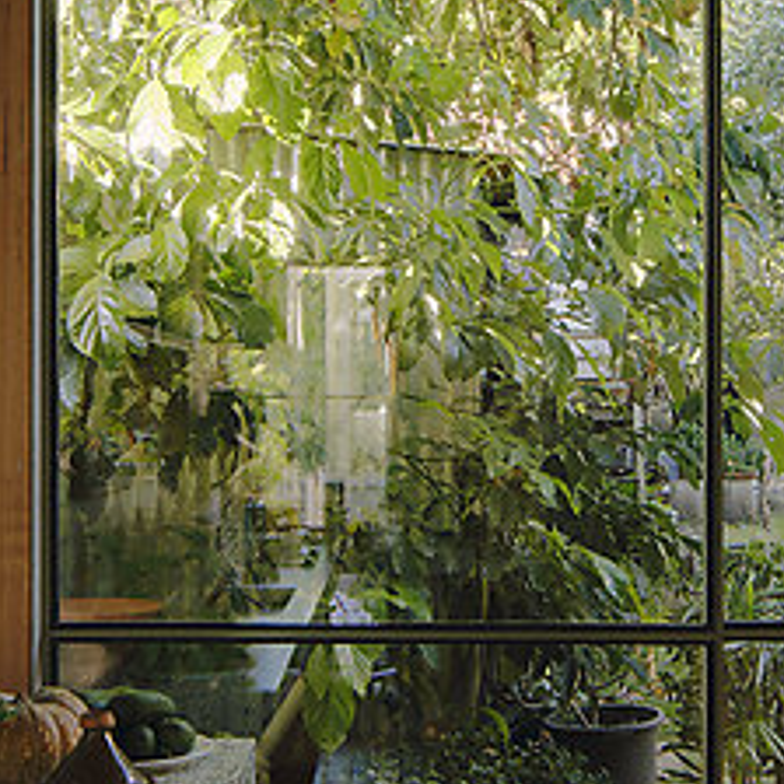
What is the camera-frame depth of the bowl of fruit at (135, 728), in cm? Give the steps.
Opposite edges: (86, 695), (198, 747)
True size across the line of sight ~ 19.7 cm
Size in pixels = sqrt((198 - 86)**2 + (747 - 695)**2) = 123 px
Focal length ~ 1980 px
Distance from the camera = focal length * true size / size in pixels = 1980 * 19.7 / 123 = 317.1 cm
